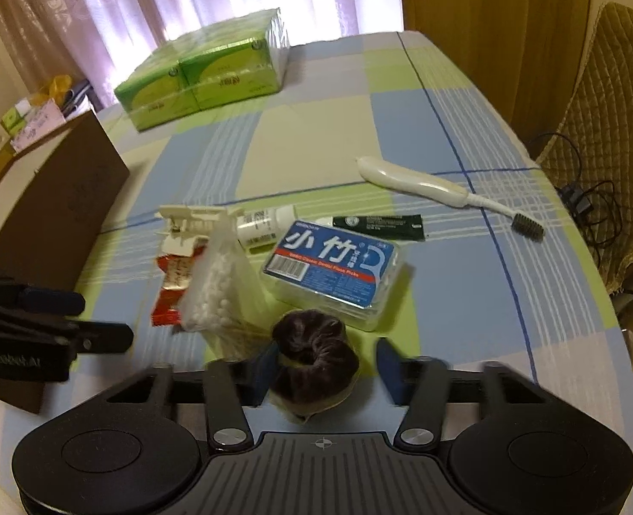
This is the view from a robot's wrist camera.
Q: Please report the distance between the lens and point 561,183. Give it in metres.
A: 0.636 metres
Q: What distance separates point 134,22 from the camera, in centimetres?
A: 98.5 centimetres
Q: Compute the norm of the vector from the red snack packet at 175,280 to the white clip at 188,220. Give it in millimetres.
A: 50 millimetres
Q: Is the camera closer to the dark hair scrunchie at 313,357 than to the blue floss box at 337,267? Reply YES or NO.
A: YES
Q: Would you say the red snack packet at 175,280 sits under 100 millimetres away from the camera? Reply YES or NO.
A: NO
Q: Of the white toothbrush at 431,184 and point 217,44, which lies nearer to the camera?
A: the white toothbrush at 431,184
